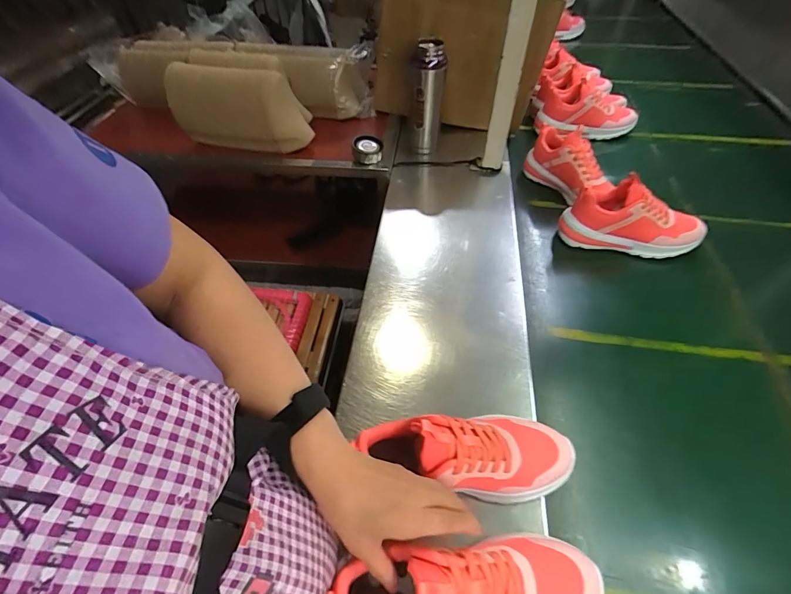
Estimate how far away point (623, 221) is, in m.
0.68
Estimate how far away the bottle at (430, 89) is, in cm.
86.3
